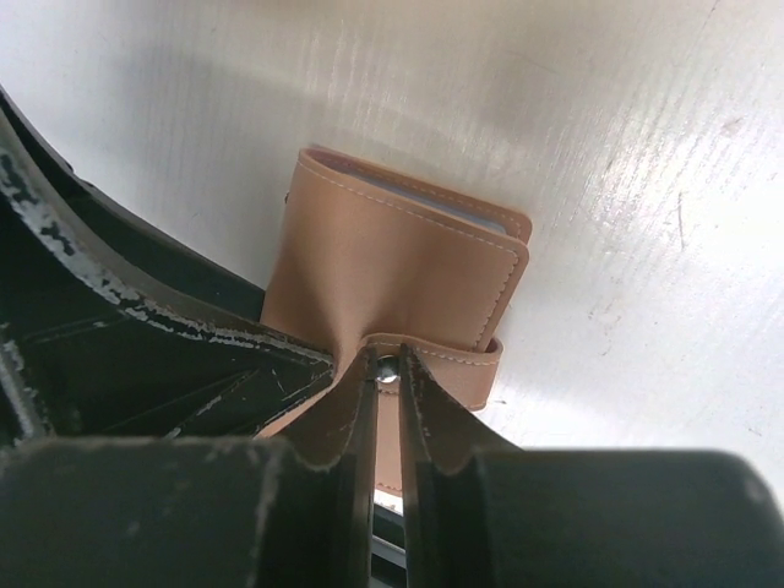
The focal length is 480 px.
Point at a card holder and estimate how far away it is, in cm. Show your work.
Pixel: (393, 257)
Edges: (279, 250), (501, 313)
Span in the image = √((501 − 279)² + (313 − 250)²) = 231 px
Physical span ≈ 7.3 cm
Distance from the camera = focal length × physical span / span in the image = 480 × 7.3 / 231 = 15.2 cm
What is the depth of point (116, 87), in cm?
17.1
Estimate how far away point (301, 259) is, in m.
0.152
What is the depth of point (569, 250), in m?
0.145
